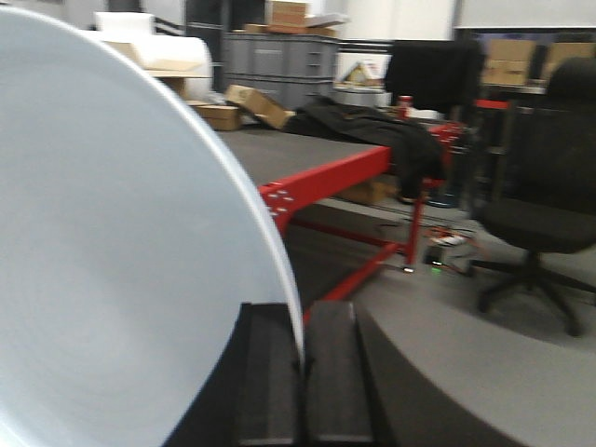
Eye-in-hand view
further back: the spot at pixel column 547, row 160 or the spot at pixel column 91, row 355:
spot at pixel column 547, row 160
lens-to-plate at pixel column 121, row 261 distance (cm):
15
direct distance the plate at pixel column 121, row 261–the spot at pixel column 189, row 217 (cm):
3
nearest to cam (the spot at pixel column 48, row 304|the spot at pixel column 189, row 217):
spot at pixel column 189, row 217
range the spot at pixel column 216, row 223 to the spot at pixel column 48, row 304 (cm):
8
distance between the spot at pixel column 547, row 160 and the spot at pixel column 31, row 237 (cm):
259
